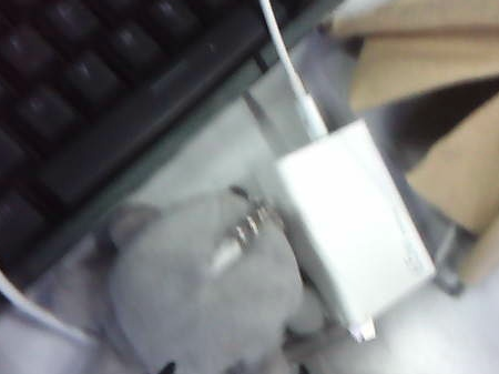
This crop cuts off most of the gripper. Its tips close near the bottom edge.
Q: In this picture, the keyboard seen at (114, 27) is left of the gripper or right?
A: left
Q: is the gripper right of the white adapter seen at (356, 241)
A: no
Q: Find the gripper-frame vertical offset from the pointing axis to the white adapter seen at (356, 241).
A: down: 3.4 cm
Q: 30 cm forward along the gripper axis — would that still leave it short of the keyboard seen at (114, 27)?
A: no
